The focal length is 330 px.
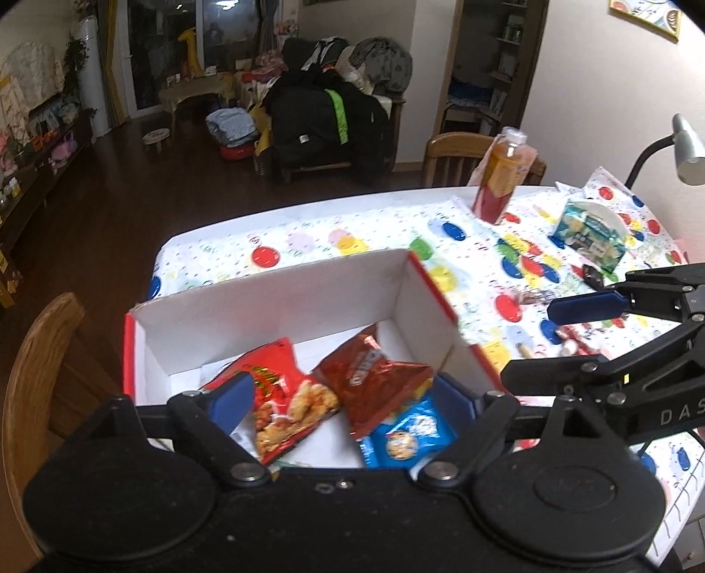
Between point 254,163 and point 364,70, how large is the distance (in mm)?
981

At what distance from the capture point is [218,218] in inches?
69.61

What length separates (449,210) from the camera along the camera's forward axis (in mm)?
591

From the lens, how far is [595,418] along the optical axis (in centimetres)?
6.9

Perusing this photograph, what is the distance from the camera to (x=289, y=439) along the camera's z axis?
0.845ft

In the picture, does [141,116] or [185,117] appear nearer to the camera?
[185,117]

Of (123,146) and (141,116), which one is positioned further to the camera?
(141,116)

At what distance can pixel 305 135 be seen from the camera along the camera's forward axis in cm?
168.6

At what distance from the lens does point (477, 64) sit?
2.819 metres

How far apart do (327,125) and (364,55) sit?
0.665 meters

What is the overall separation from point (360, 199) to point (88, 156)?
12.397ft

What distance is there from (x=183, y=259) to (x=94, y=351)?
0.811ft

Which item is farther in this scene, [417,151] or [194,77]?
[194,77]

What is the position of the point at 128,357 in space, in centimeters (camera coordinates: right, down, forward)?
(-17.2, 4.5, 21.6)

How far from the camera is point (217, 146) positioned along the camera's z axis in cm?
245.9

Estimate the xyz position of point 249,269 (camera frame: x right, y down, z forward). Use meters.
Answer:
(-0.134, -0.042, 0.444)

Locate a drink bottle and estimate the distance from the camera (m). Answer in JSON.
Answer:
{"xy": [500, 178], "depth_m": 0.509}

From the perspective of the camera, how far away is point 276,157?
1761 mm
